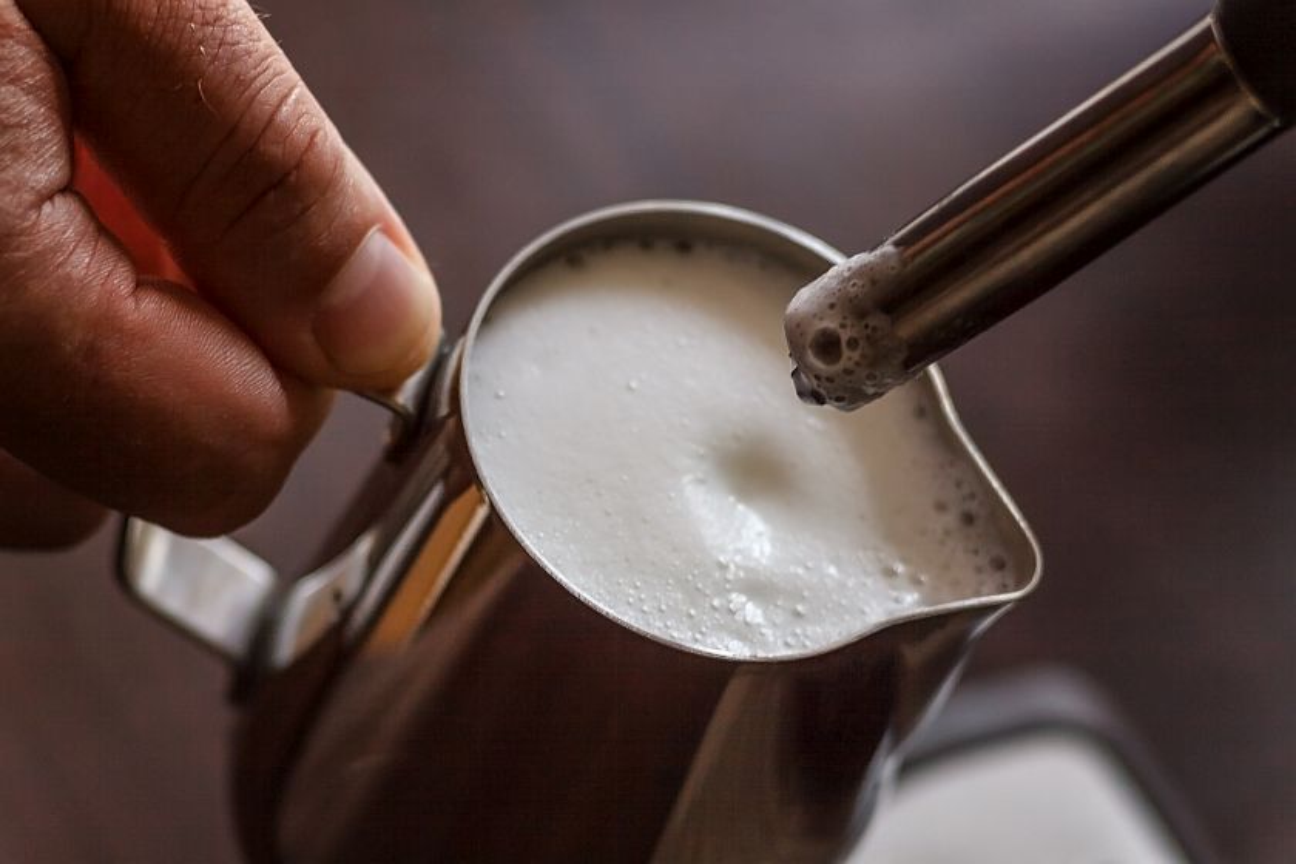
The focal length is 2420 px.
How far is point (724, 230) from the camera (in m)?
0.35
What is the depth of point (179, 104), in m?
0.30
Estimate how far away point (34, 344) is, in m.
0.30
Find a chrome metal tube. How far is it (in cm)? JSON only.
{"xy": [1043, 212], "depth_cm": 27.8}
